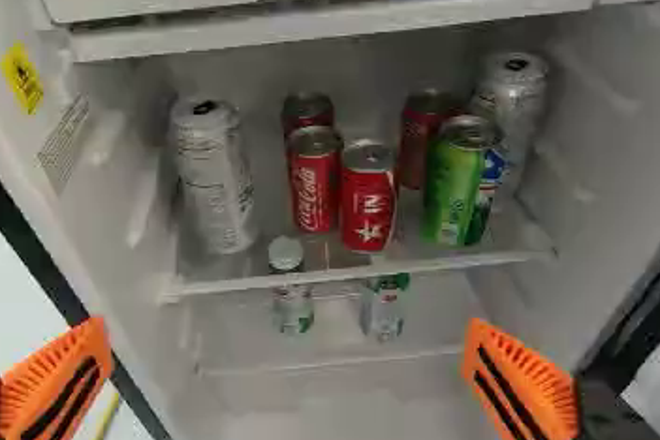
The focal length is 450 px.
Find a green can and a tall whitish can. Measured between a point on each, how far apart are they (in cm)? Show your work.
Green can: at (463, 141), depth ≈ 38.6 cm
Tall whitish can: at (514, 89), depth ≈ 38.9 cm
Difference across the image ≈ 6.5 cm
Depth difference = 38.9 - 38.6 = 0.3 cm
Total distance = √(difference across the image² + depth difference²) = √(6.5² + 0.3²) = 6.5 cm
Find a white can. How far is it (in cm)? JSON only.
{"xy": [207, 145], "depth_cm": 38.2}
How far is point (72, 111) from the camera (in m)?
0.302
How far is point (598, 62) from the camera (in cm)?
34.8
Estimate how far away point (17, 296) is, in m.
0.980
